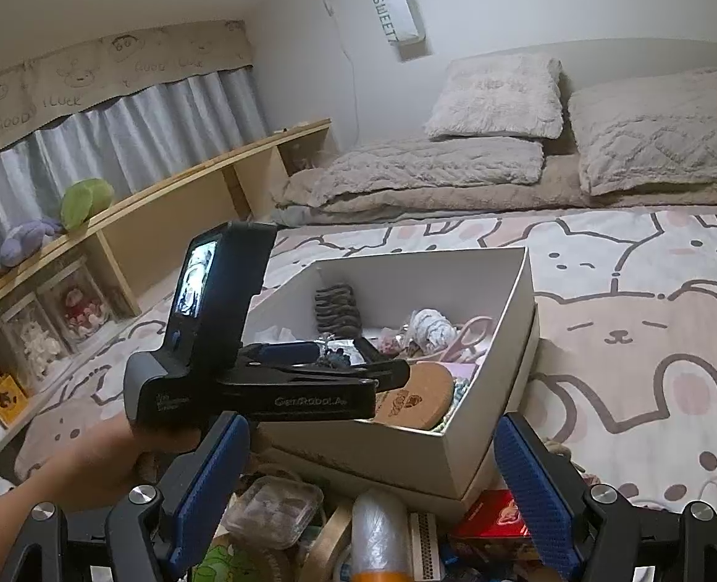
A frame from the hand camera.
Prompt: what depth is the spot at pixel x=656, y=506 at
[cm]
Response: Roughly 18.2 centimeters

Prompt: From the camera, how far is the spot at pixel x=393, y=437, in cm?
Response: Roughly 22.0 centimeters

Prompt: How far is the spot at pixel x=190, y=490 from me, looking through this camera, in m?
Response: Roughly 0.075 meters

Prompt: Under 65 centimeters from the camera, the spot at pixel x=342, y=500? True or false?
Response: True

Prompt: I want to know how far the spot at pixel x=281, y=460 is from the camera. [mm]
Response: Roughly 332 millimeters

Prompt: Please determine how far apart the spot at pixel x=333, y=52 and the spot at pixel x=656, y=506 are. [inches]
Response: Roughly 63.2 inches

